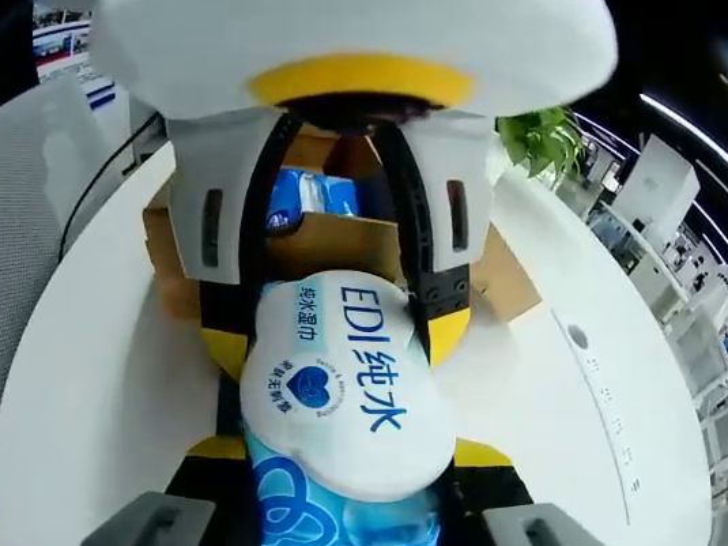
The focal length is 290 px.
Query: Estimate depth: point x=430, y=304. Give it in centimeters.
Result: Somewhere near 11.1 cm.
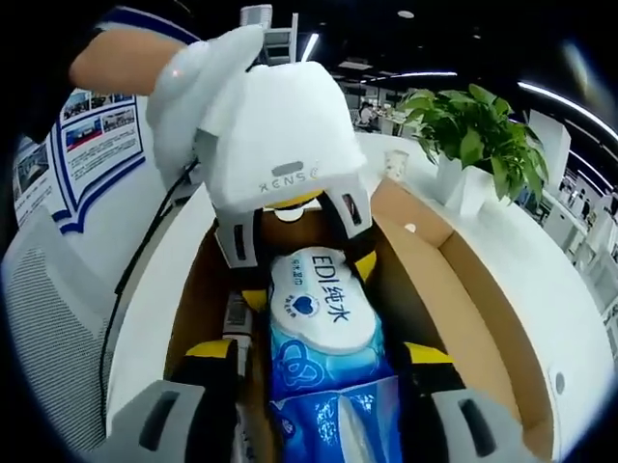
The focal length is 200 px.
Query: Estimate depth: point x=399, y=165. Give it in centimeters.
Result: Somewhere near 48.2 cm.
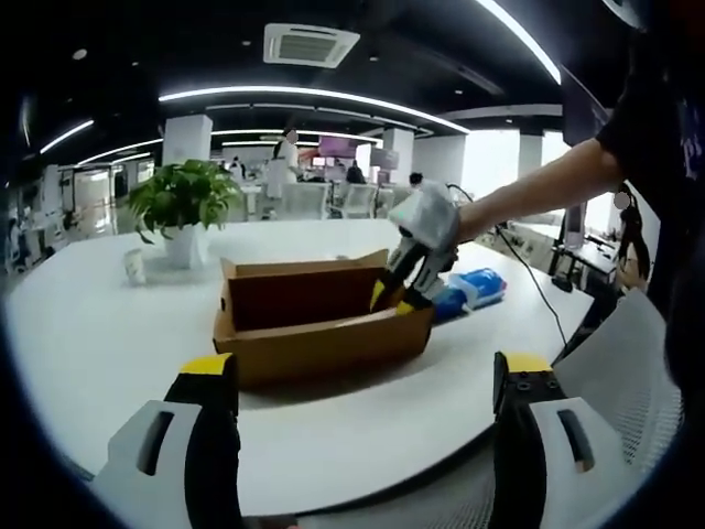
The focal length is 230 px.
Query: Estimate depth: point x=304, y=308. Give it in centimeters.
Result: Somewhere near 39.5 cm.
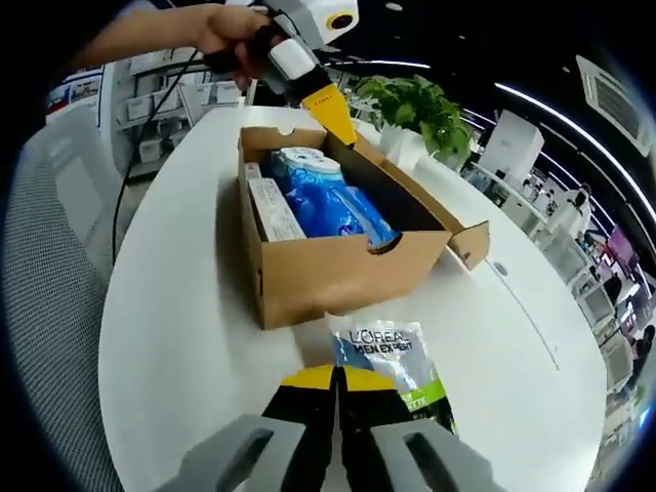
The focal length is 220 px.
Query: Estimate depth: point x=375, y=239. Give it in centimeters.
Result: Somewhere near 17.8 cm.
